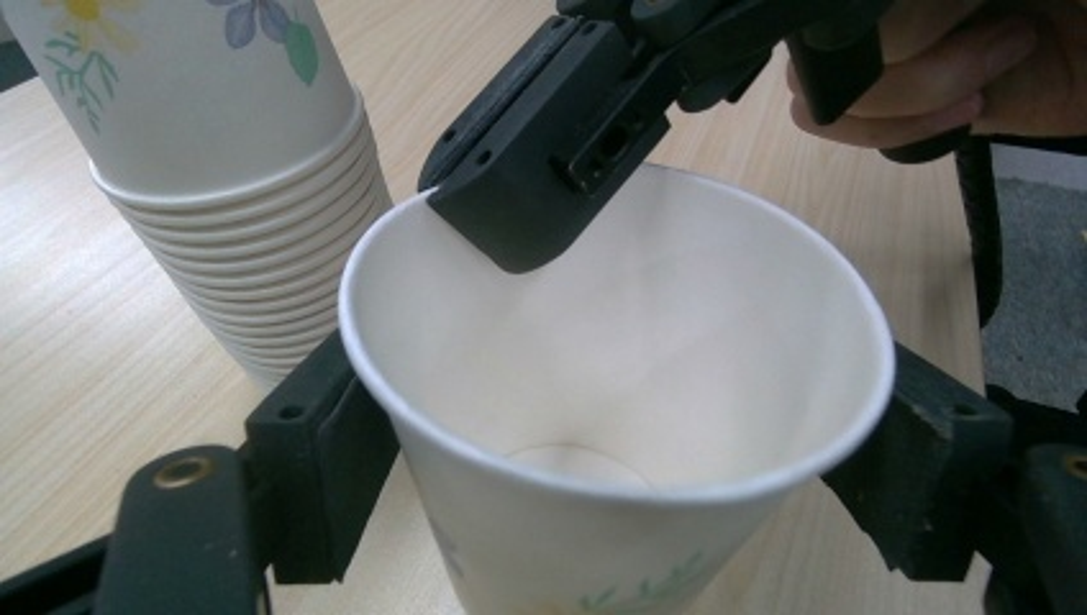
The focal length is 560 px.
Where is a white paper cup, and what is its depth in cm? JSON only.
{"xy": [621, 390], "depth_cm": 11.4}
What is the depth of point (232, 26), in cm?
11.7
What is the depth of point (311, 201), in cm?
14.8
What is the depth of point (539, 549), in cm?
6.1
